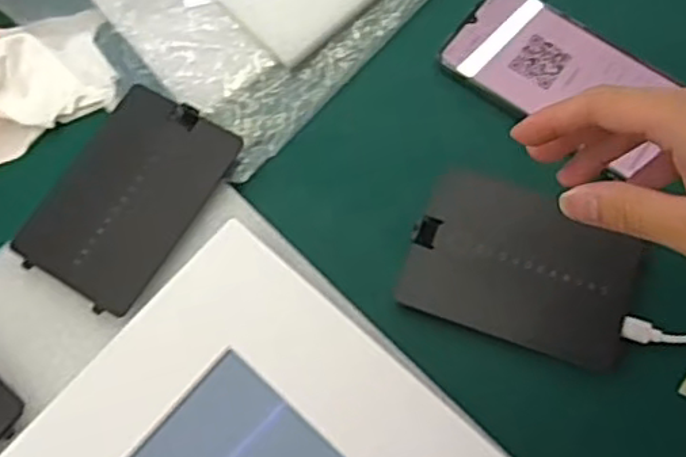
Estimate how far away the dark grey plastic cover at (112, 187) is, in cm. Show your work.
Opposite edges: (192, 109), (65, 284)
Actual size ≈ 12.4 cm
Apparent size = sqrt((192 - 65)^2 + (284 - 109)^2) = 216 px
Focal length ≈ 780 px
Depth = focal length * actual size / apparent size = 780 * 12.4 / 216 = 44.8 cm
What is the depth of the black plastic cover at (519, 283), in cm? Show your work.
Opposite edges: (416, 228), (631, 301)
Actual size ≈ 12.2 cm
Apparent size = sqrt((631 - 416)^2 + (301 - 228)^2) = 227 px
Depth = focal length * actual size / apparent size = 780 * 12.2 / 227 = 41.9 cm
